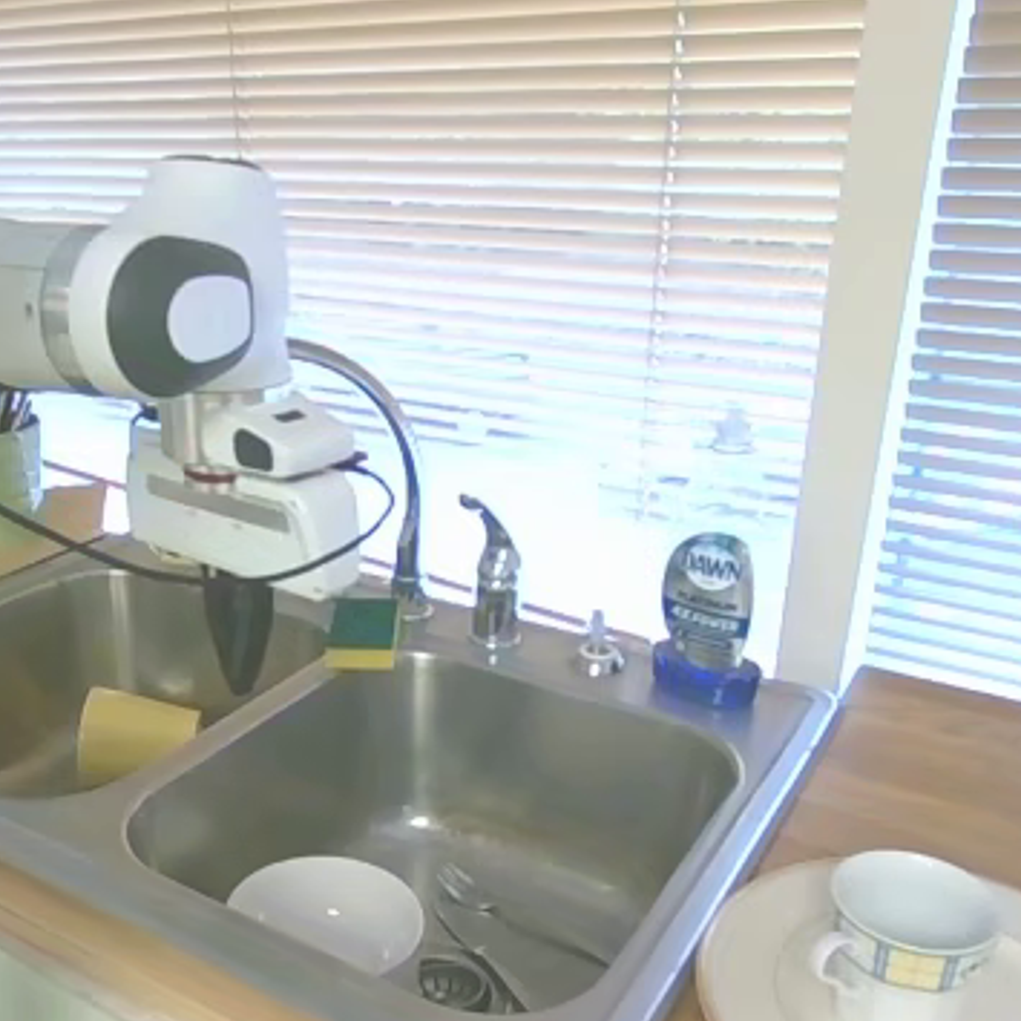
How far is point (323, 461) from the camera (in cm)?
67.5
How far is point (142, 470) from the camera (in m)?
0.775
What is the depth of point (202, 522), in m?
0.744
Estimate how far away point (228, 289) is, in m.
0.616
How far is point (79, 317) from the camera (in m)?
0.578
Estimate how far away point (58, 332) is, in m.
0.588
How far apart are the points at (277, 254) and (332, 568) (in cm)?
18.8
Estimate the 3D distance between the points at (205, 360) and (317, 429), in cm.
9.5
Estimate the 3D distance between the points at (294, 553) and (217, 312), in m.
0.151
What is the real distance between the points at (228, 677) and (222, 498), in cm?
13.4
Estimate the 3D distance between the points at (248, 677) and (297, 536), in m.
0.149
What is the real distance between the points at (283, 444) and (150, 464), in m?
0.143
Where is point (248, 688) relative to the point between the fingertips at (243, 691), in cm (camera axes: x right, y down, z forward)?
0.5, -0.2, -0.9
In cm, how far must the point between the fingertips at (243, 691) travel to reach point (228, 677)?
1.8
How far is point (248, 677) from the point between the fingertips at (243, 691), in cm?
1.9
